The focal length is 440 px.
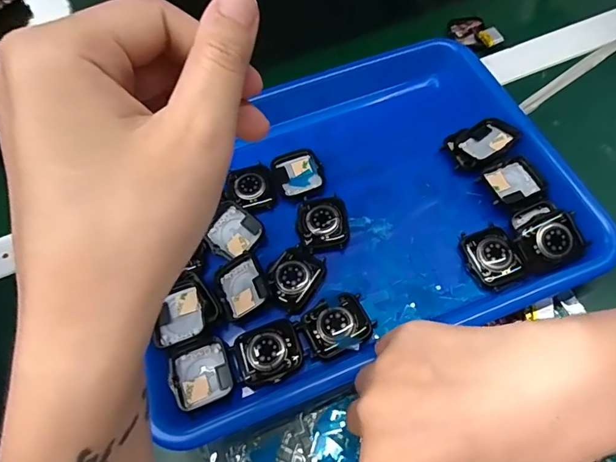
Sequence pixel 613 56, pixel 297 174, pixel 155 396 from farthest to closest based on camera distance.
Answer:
pixel 613 56 → pixel 297 174 → pixel 155 396

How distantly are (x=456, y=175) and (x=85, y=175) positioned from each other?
0.284 meters

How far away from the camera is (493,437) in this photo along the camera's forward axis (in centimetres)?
16.1

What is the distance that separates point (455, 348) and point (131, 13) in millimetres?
172

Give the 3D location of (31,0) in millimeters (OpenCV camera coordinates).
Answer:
(-490, -410, 810)

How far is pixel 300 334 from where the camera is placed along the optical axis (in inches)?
11.52

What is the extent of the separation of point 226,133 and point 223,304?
0.192 m

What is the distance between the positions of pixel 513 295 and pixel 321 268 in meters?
0.133

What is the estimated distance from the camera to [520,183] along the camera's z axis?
0.323 m

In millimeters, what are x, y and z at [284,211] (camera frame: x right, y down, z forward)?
(-17, -15, 341)

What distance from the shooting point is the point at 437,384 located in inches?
7.05

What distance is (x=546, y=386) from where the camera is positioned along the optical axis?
0.158 m

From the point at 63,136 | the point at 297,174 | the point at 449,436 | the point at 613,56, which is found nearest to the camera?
the point at 63,136

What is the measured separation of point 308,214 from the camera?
327 millimetres

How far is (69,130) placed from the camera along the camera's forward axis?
4.59 inches

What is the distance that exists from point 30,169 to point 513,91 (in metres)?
0.414

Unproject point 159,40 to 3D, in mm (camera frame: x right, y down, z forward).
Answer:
(-46, -60, 140)

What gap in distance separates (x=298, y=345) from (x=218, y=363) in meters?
0.054

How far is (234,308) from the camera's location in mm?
310

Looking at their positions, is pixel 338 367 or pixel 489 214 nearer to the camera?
pixel 338 367

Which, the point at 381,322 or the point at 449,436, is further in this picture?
the point at 381,322

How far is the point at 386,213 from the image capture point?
33.4cm

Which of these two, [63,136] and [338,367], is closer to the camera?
[63,136]
